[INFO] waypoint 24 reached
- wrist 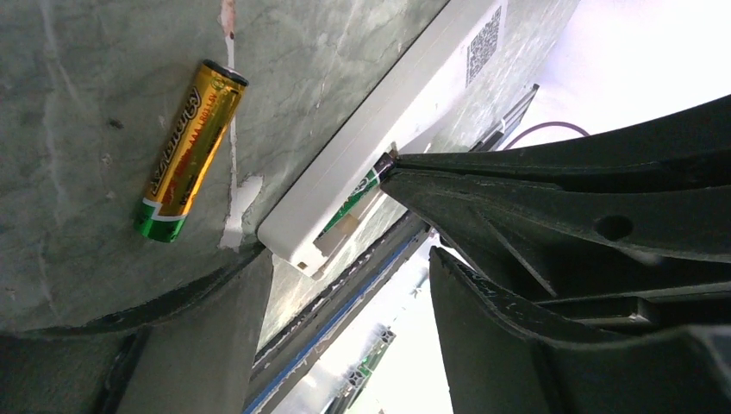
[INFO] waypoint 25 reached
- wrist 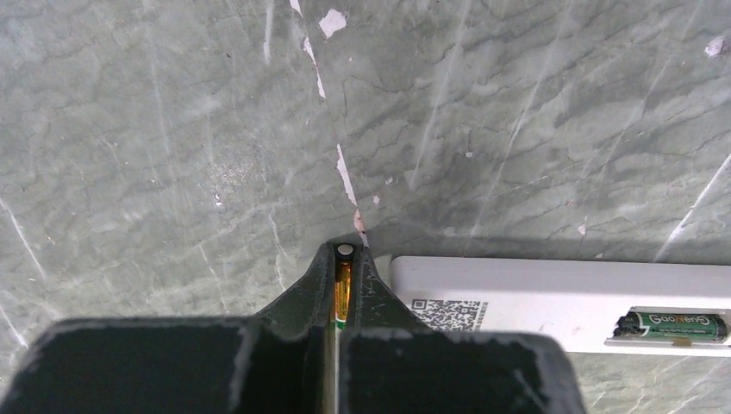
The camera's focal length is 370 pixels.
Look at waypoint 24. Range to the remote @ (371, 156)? About 14.2 centimeters from the camera.
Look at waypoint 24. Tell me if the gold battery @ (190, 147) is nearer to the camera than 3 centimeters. no
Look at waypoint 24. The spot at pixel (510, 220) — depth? About 13.6 centimeters from the camera.
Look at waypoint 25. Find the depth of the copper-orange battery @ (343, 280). It's roughly 10.3 centimeters from the lens.
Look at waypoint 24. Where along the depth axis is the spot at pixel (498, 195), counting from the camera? Maybe 12.7 centimeters.
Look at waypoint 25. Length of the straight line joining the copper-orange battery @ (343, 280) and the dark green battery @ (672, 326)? Approximately 13.9 centimeters.
